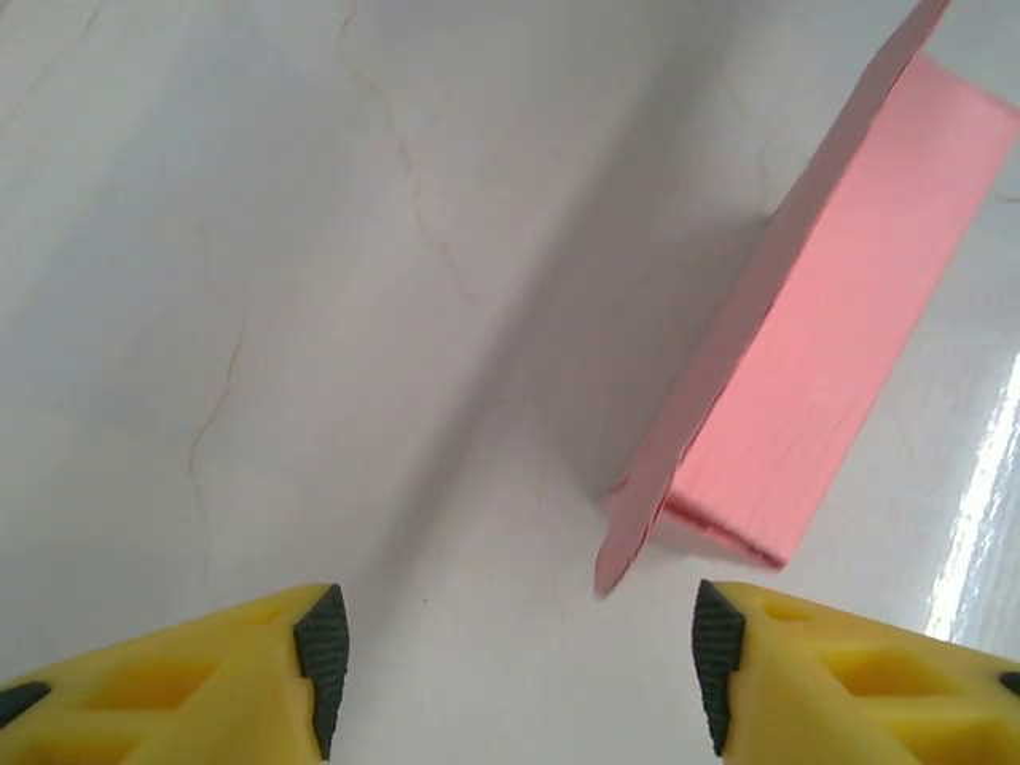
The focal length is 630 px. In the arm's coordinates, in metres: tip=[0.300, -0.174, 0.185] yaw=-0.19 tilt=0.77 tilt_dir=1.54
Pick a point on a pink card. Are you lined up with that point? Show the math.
Pink card: pixel (741, 453)
Spot straight below the gripper: (585, 595)
Error right in the picture ≈ 0.047 m
Error up in the picture ≈ 0.036 m
Picture right, in the arm's axes = (cos(yaw), sin(yaw)) = (cos(-0.19), sin(-0.19)) = (0.982, -0.189)
Picture up, in the arm's axes = (-sin(yaw), cos(yaw)) = (0.189, 0.982)
Move = error right * picture right + error up * picture up = 0.047 * (0.982, -0.189) + 0.036 * (0.189, 0.982) = (0.053, 0.026) m
Goal = tip + move = (0.300, -0.174) + (0.053, 0.026) = (0.353, -0.148) m
Length of the move = sqrt(0.053^2 + 0.026^2) = 0.059 m
Lined up (within 0.02 m)? 0.059 >= 0.02, so no
